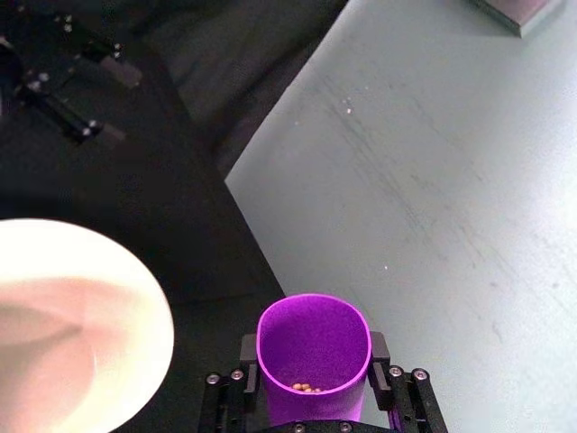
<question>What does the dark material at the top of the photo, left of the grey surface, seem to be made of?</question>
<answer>Black fabric.</answer>
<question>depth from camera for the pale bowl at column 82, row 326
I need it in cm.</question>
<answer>Close to 25.9 centimeters.</answer>
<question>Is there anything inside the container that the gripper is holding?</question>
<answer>Yes, a few small pieces.</answer>
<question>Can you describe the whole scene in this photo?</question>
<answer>A black gripper holds a purple cup with a few small tan pieces inside, beside a pale bowl on the left. A scuffed grey surface fills the right side, with black fabric and dark areas on the left. Part of another dark mechanical device shows at the upper left, and the corner of a block-like object shows at the top right.</answer>
